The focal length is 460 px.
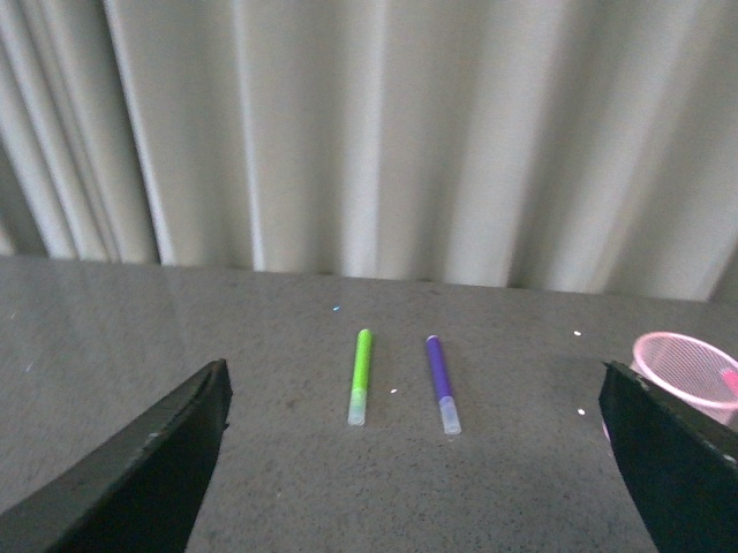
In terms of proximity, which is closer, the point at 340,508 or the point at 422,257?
the point at 340,508

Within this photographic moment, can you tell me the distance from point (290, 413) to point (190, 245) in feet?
1.128

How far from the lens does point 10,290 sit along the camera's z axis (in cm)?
61.5

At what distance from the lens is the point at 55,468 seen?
0.385 meters

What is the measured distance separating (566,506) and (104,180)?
64.7 cm

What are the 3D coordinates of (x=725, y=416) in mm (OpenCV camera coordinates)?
(284, 106, 363)

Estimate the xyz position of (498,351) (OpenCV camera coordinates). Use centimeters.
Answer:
(15.4, 8.2, 54.4)

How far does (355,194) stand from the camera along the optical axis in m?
0.617

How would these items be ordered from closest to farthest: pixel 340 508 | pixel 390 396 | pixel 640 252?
pixel 340 508, pixel 390 396, pixel 640 252

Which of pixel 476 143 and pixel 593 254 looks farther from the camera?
pixel 593 254

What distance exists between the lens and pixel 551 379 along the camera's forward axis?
508 millimetres

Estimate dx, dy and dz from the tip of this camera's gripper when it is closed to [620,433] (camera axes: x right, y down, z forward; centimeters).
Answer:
(4.2, 0.9, -0.9)

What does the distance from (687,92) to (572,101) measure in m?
0.133

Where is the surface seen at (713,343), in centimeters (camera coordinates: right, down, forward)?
(43.9, 7.7, 58.0)

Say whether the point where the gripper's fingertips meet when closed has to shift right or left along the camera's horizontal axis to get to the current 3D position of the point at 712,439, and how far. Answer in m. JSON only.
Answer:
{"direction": "right", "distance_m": 0.047}

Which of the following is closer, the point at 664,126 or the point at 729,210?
the point at 664,126

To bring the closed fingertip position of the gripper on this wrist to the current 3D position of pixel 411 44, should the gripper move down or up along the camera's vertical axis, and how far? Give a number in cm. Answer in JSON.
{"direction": "up", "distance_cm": 28.8}

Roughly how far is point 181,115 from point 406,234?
330mm

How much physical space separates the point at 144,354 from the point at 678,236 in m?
0.715

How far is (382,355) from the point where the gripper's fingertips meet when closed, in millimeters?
430

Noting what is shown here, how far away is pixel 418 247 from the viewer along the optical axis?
66.3 centimetres

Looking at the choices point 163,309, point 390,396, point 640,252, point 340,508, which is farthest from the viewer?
point 640,252

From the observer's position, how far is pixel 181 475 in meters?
0.079

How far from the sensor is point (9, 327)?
548 mm

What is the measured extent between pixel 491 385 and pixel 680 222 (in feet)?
1.264

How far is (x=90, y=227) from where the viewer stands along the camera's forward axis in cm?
65.9

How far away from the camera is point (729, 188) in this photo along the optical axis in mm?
588
